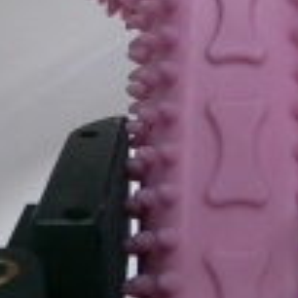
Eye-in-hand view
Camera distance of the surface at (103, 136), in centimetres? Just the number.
9.4

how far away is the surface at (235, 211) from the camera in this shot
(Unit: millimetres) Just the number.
85

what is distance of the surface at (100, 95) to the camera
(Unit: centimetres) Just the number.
26.4

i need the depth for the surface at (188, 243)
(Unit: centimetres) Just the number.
8.3

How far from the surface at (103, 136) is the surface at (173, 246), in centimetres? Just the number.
2.1

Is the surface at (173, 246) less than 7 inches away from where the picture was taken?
yes

